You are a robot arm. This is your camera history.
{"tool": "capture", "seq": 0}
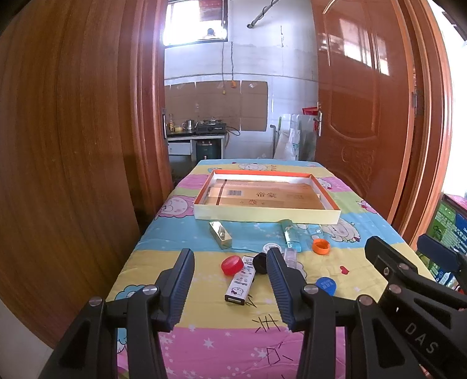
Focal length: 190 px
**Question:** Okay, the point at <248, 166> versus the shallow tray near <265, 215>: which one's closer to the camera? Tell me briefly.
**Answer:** Closer: the shallow tray near <265, 215>

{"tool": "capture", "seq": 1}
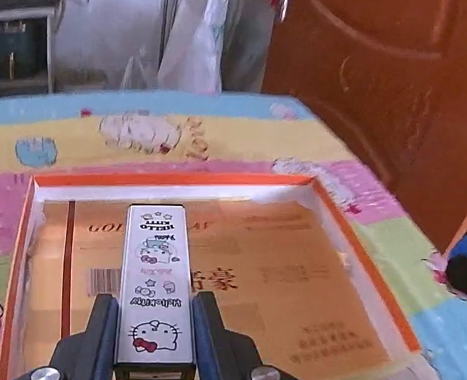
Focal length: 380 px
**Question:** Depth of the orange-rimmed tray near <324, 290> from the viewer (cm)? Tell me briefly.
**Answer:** I'd estimate 32.4 cm.

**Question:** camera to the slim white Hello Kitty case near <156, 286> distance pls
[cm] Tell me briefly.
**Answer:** Estimated at 11.9 cm.

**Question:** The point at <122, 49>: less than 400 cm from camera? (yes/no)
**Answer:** yes

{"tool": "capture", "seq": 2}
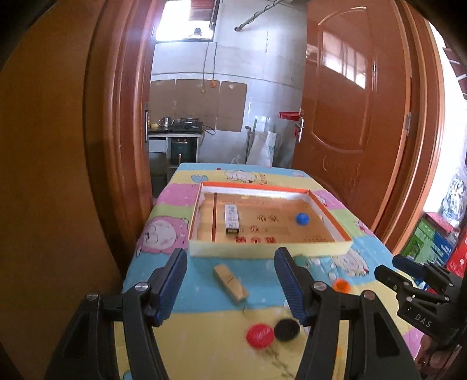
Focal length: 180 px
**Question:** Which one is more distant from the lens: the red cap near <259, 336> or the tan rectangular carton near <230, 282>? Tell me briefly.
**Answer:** The more distant is the tan rectangular carton.

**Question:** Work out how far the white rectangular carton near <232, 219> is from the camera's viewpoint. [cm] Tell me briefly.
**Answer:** It's about 34.0 cm away.

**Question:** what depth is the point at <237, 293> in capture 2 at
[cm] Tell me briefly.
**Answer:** It's 19.8 cm away.

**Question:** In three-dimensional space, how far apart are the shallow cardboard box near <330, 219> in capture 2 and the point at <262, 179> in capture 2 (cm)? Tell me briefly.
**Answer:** 29.5 cm

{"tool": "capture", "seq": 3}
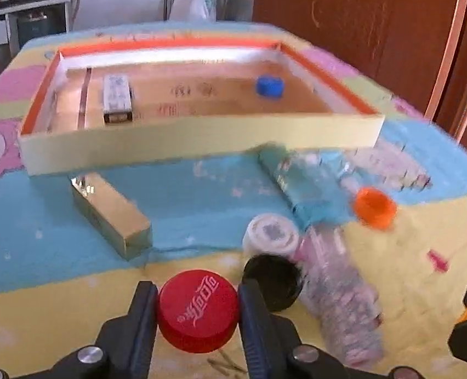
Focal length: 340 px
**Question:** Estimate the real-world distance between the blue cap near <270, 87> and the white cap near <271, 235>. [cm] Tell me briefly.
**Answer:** Roughly 20.8 cm in a straight line.

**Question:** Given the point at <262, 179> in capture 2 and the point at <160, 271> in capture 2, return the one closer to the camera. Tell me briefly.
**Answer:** That's the point at <160, 271> in capture 2.

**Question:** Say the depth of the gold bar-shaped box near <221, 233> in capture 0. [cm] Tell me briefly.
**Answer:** Depth: 30.7 cm.

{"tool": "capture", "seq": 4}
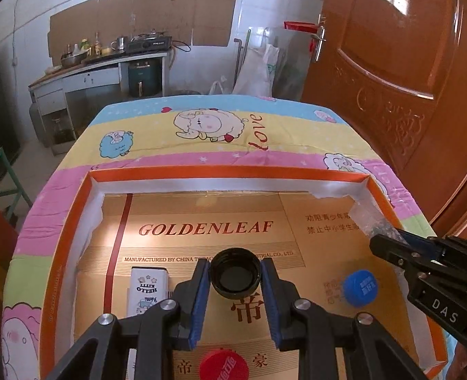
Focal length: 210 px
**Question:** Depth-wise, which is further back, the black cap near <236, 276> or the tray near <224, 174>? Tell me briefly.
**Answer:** The tray is deeper.

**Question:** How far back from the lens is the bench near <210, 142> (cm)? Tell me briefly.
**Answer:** Roughly 27.4 cm.

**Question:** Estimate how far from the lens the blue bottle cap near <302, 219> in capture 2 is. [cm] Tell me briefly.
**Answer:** It's roughly 36.7 cm from the lens.

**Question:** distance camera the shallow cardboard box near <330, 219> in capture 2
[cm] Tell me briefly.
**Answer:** It's about 36.3 cm away.

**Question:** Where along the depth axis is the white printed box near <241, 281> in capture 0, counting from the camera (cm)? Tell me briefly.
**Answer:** 21.8 cm.

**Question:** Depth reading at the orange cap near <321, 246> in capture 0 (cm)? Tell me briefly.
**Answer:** It's roughly 29.0 cm from the lens.

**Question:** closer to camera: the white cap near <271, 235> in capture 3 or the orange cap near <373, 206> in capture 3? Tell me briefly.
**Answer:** That would be the white cap.

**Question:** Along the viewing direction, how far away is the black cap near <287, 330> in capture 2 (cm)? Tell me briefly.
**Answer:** The black cap near <287, 330> in capture 2 sits about 15.8 cm away.

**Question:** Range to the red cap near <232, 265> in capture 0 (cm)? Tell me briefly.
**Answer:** Close to 23.7 cm.

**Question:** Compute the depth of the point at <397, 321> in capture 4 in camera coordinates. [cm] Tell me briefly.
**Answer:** 11.6 cm.

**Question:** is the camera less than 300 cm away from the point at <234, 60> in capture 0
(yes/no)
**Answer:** yes

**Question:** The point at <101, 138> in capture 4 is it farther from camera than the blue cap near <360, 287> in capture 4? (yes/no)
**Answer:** yes

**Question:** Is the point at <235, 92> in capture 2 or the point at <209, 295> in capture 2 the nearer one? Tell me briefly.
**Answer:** Looks like the point at <209, 295> in capture 2.

